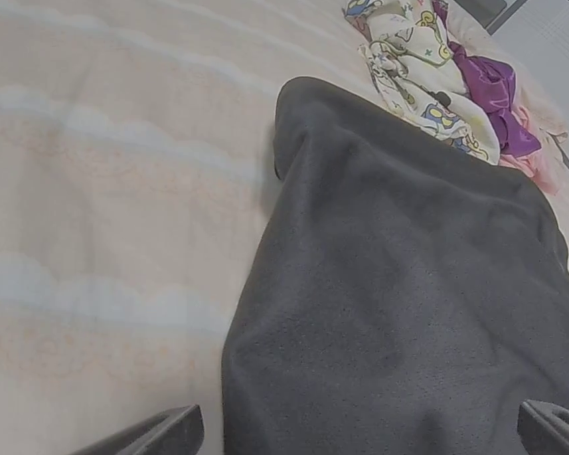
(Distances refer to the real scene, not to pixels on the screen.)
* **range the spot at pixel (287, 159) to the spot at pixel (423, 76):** 26 cm
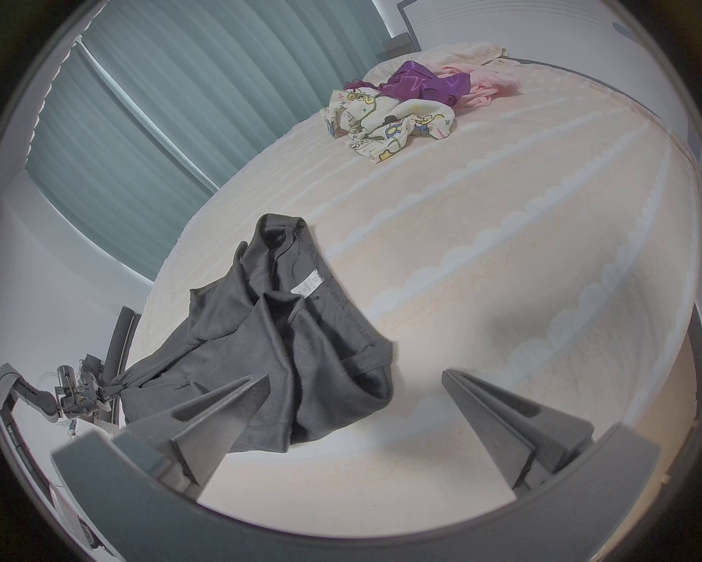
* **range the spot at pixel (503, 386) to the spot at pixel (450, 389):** 3 cm
